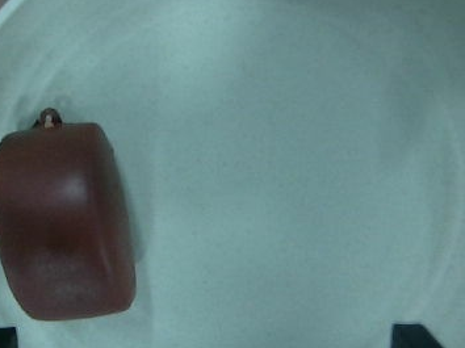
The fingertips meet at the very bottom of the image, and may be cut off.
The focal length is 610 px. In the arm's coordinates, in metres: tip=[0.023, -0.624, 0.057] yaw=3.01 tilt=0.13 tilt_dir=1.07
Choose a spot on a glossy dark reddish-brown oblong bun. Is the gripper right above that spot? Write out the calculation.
Glossy dark reddish-brown oblong bun: pixel (58, 192)
Spot straight below the gripper: (195, 251)
Offset right in the picture ≈ -0.040 m
Offset up in the picture ≈ 0.035 m
Picture right, in the arm's axes = (cos(yaw), sin(yaw)) = (cos(3.01), sin(3.01)) = (-0.991, 0.131)
Picture up, in the arm's axes = (-sin(yaw), cos(yaw)) = (-0.131, -0.991)
Move = offset right × picture right + offset up × picture up = -0.040 × (-0.991, 0.131) + 0.035 × (-0.131, -0.991) = (0.035, -0.040) m
Goal = tip + move = (0.023, -0.624) + (0.035, -0.040) = (0.058, -0.664) m
Distance to move = √(0.035² + (-0.040)²) = 0.053 m
Lined up (within 0.02 m)? 0.053 ≥ 0.02, so no
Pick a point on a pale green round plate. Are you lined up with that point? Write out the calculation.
Pale green round plate: pixel (329, 109)
Spot straight below the gripper: (195, 251)
Offset right in the picture ≈ 0.044 m
Offset up in the picture ≈ 0.051 m
Picture right, in the arm's axes = (cos(yaw), sin(yaw)) = (cos(3.01), sin(3.01)) = (-0.991, 0.131)
Picture up, in the arm's axes = (-sin(yaw), cos(yaw)) = (-0.131, -0.991)
Move = offset right × picture right + offset up × picture up = 0.044 × (-0.991, 0.131) + 0.051 × (-0.131, -0.991) = (-0.050, -0.045) m
Goal = tip + move = (0.023, -0.624) + (-0.050, -0.045) = (-0.027, -0.669) m
Distance to move = √((-0.050)² + (-0.045)²) = 0.067 m
Lined up (within 0.02 m)? 0.067 ≥ 0.02, so no
